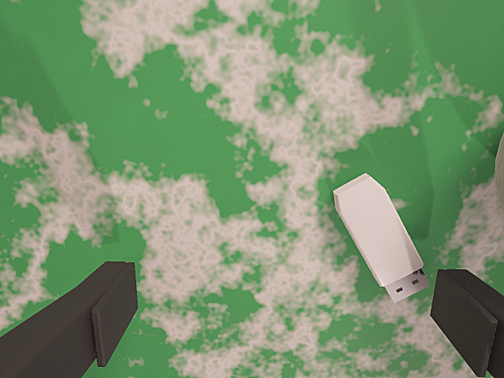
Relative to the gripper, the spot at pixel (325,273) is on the right.
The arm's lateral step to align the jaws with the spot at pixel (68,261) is 3.1 inches to the left.
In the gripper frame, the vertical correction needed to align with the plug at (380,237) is 0.7 inches up.
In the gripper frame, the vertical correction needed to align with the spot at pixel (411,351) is 1.4 inches down.
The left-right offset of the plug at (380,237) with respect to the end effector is 1.3 inches to the right.
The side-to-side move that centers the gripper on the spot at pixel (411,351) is 2.0 inches to the right.
